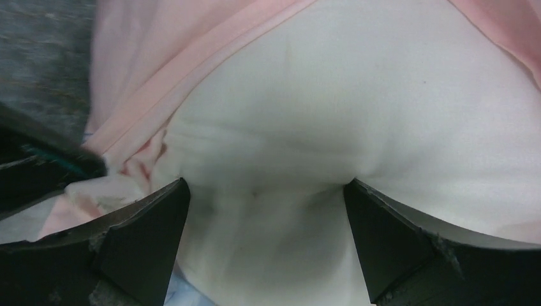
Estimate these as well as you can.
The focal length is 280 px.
[request] depth from camera for the pillowcase hem at 147,76
(in centimetres) Digits only.
[reply] 14.7
[request] As seen in the photo, which lies farther from the camera: the surface at 466,138 or the surface at 65,14?
[reply] surface at 65,14
[request] Which lies at a shorter distance from the camera: the surface at 198,81 or the surface at 428,236?
[reply] surface at 428,236
[request] How far is the surface at 212,185 from me, looking through this camera (centimetres)? Digits only.
[reply] 14.9
[request] Where along the depth axis is the surface at 30,155, counting from the camera (centimetres)? Digits only.
[reply] 12.2
